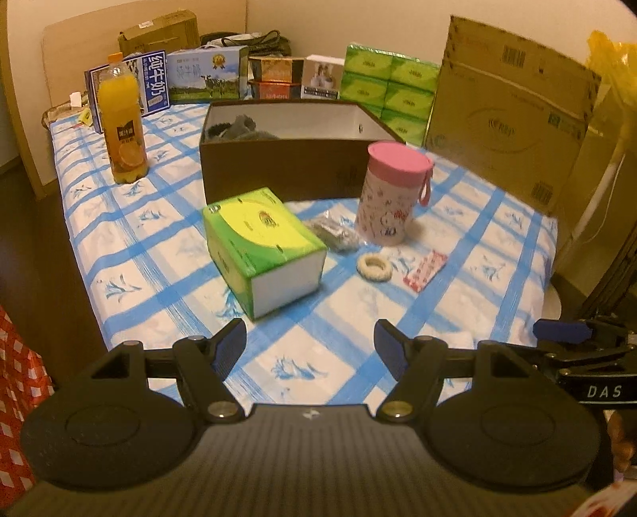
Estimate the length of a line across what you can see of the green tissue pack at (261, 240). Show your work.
Real span ≈ 14.7 cm
Edges: (235, 196), (296, 299)
Span in pixels = √((296 − 235)² + (299 − 196)²) = 120 px
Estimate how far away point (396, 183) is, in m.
0.38
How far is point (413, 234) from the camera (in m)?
0.48
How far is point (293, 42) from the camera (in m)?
1.45
